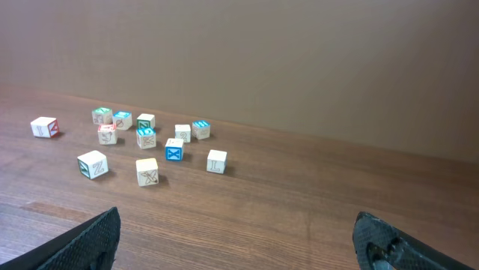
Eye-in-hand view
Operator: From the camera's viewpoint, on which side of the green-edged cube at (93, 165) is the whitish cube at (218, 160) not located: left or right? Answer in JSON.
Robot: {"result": "left"}
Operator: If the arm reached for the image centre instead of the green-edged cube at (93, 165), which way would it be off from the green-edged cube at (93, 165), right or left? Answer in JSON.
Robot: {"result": "right"}
